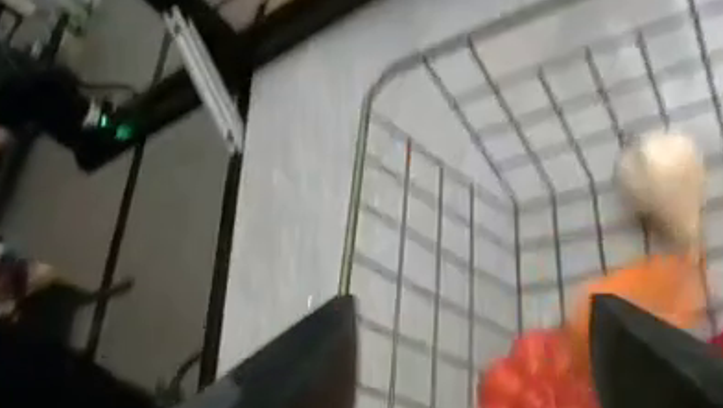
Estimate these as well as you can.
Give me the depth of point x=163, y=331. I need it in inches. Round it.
I'd say 22 inches.
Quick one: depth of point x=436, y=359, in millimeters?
About 364 millimeters.
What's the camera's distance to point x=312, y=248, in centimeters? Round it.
I'd estimate 49 centimeters.
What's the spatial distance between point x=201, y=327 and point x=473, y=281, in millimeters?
That's roughly 261 millimeters.
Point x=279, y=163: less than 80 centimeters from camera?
Yes
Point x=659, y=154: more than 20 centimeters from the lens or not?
Yes
